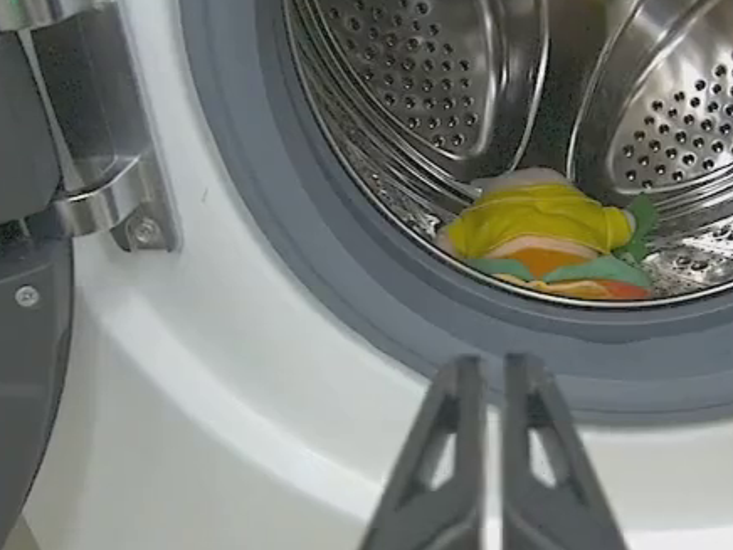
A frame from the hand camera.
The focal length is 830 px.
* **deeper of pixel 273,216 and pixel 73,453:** pixel 73,453
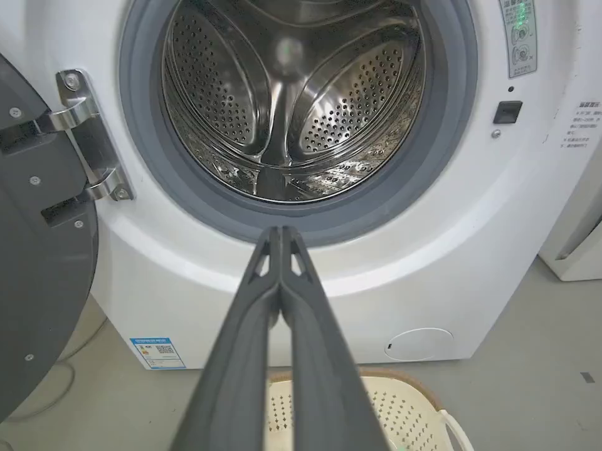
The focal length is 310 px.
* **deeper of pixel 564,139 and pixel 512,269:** pixel 512,269
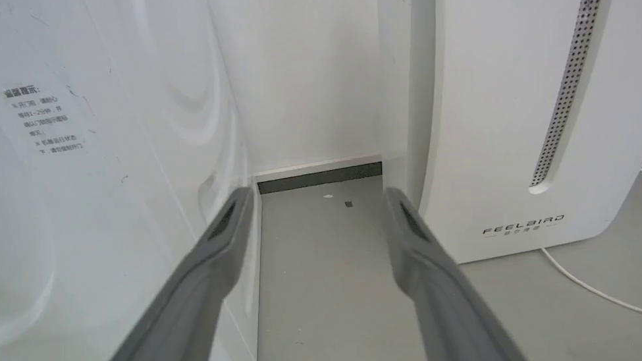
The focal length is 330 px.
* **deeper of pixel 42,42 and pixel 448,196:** pixel 448,196
